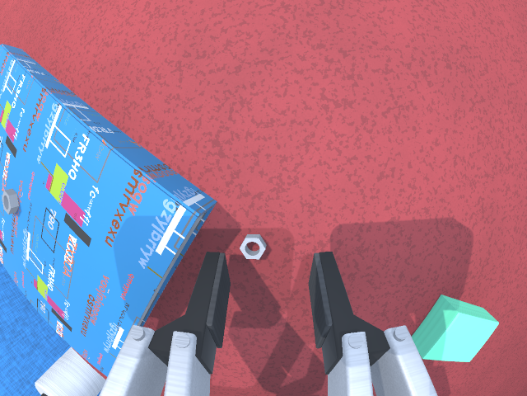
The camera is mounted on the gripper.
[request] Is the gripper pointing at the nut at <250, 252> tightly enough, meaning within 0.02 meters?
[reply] Yes.
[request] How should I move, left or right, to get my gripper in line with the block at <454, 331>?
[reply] Right.
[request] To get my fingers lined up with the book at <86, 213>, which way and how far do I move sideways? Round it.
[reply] 8 centimeters to the left.
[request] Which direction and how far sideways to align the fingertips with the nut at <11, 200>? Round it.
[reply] 15 centimeters to the left.
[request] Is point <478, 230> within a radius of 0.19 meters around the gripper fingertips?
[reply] Yes.
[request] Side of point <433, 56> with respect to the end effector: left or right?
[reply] Right.
